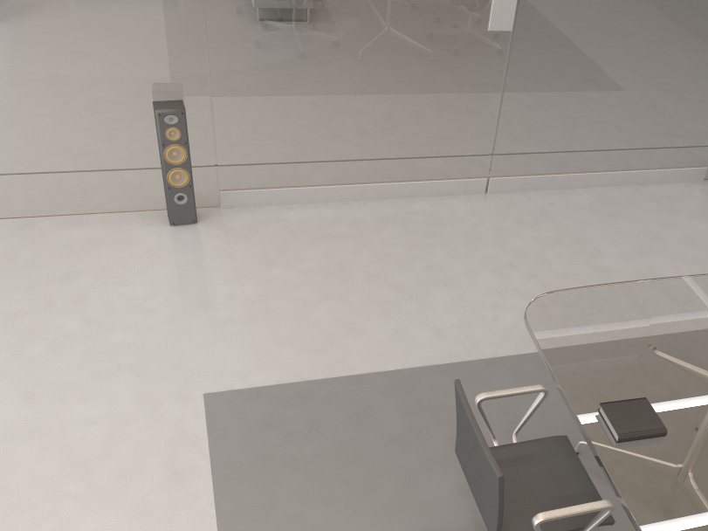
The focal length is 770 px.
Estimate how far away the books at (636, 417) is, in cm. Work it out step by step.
Opposite edges: (599, 404), (666, 433)
True span ≈ 24.6 cm
Span in the image = √((666 - 599)² + (433 - 404)²) = 73 px
Distance from the camera = focal length · true span / span in the image = 770 · 24.6 / 73 = 259.5 cm
